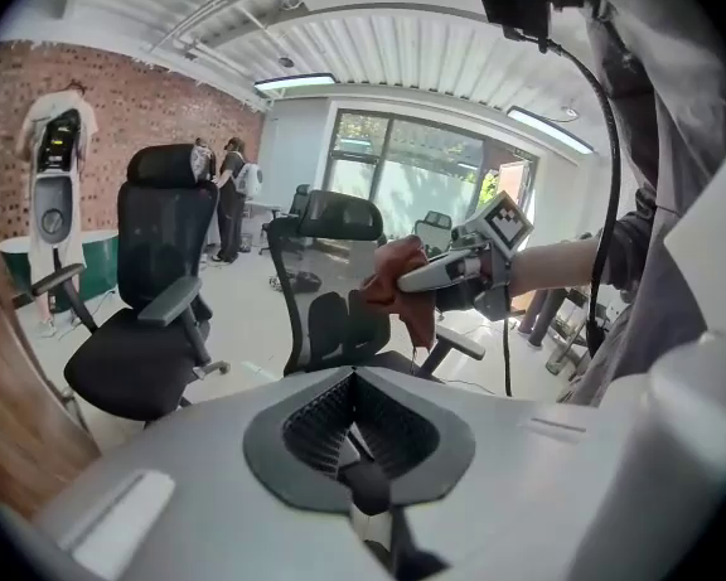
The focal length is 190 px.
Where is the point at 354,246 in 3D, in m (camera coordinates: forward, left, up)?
(0.757, 0.033, 0.180)

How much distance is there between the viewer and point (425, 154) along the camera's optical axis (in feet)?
8.43

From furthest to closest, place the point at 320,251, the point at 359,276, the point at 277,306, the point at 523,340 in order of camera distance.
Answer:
the point at 523,340 → the point at 277,306 → the point at 359,276 → the point at 320,251

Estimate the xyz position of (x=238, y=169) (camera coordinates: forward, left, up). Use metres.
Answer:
(1.744, 1.472, 1.430)

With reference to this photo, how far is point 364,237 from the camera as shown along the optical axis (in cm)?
76.0

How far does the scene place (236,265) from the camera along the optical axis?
215.5cm

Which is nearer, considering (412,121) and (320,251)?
(320,251)

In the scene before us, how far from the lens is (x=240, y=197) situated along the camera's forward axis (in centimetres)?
195.2

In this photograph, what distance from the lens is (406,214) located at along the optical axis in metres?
2.97

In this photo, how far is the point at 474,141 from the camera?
7.584 ft

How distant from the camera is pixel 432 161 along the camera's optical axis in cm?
258.8

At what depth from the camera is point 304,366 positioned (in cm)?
63.3

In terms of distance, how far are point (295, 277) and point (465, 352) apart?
2.064 ft

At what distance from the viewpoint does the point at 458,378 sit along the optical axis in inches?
53.71

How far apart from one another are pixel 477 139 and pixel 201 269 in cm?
440.3

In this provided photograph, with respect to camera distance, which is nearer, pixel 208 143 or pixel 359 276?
pixel 359 276

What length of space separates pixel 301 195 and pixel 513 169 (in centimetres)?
365.3

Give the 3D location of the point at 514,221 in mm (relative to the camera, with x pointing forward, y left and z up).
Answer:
(193, -189, 82)

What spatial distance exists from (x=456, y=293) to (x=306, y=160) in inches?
134.31

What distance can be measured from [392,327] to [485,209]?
1.72 m

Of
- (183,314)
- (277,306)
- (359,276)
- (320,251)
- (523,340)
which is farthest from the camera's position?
(523,340)

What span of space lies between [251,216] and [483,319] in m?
3.91

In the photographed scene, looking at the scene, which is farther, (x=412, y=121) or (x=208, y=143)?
(x=412, y=121)
